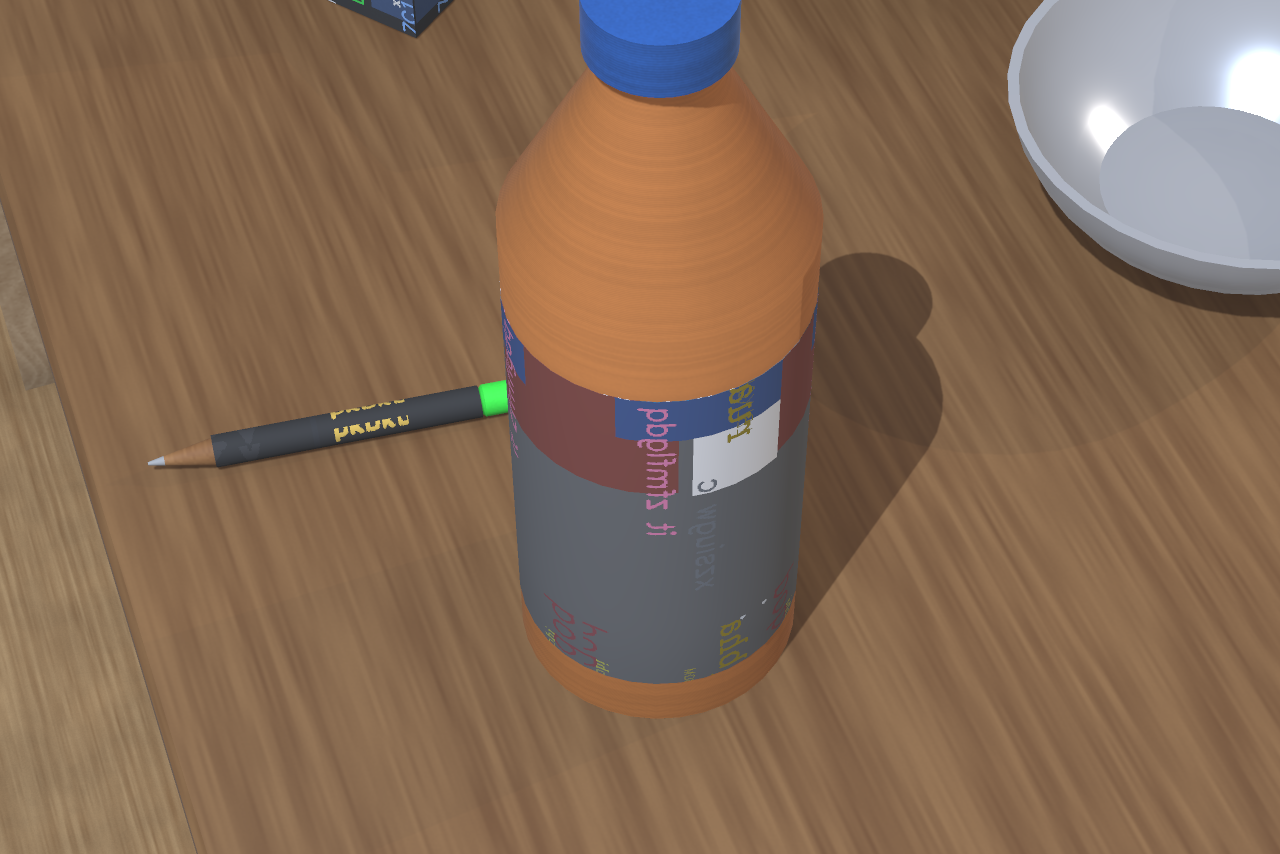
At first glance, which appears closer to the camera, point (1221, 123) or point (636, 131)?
point (636, 131)

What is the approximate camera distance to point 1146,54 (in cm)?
72.6

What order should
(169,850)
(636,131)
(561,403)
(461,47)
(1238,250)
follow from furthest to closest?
(169,850) → (461,47) → (1238,250) → (561,403) → (636,131)

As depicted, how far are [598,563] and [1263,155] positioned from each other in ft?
0.857

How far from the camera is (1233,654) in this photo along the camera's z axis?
0.616m

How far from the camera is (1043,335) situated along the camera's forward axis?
0.680 m

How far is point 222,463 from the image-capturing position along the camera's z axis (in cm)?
64.9

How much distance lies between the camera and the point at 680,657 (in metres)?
0.586

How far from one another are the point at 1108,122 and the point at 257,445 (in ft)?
0.836

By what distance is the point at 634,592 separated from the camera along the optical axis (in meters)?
0.566

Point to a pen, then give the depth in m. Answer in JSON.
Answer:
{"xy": [343, 427], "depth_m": 0.652}

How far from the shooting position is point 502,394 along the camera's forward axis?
658 mm

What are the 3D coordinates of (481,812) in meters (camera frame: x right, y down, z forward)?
(-0.036, 0.088, 0.590)

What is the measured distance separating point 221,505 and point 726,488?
16.1cm

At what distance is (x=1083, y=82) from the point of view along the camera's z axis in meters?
0.717

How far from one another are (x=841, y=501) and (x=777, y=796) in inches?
3.44

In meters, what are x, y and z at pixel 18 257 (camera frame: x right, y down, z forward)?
(-0.169, -0.046, 0.701)

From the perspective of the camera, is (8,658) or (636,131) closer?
(636,131)
